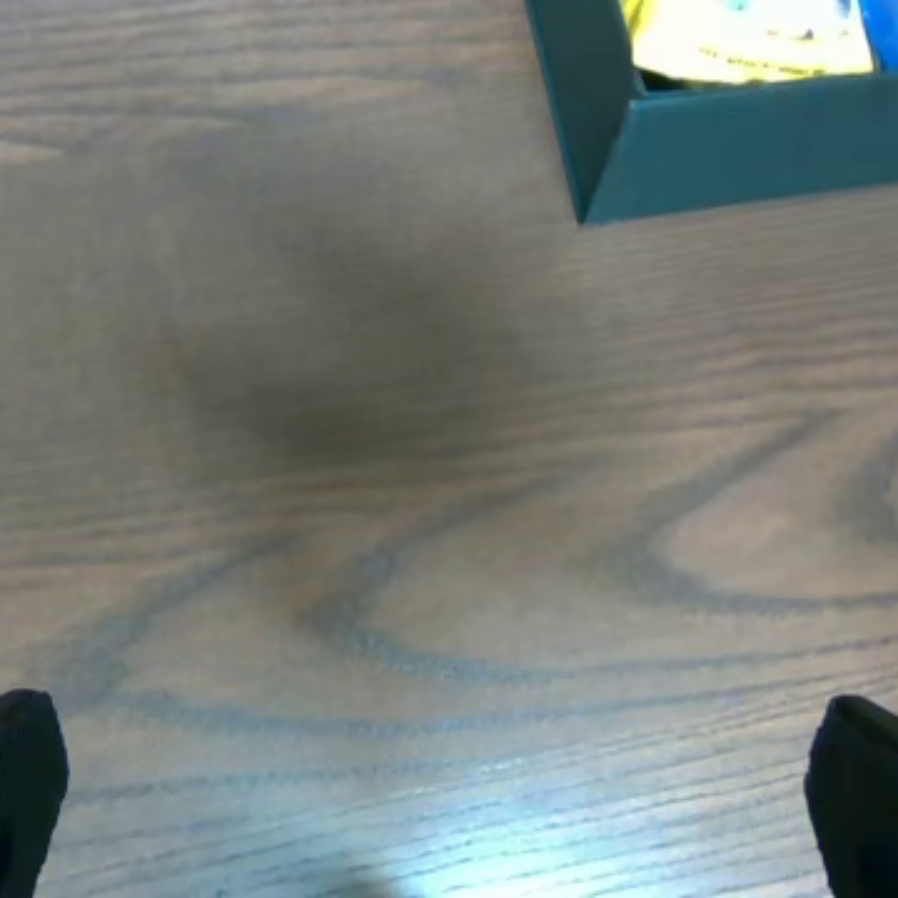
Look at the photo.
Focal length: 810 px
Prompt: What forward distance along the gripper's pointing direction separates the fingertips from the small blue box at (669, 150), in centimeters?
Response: Roughly 23.9 cm ahead of the tips.

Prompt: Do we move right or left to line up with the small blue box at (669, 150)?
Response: Right!

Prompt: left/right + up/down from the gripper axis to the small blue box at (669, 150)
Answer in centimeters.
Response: Move the gripper 8.6 cm to the right and 4.1 cm up.

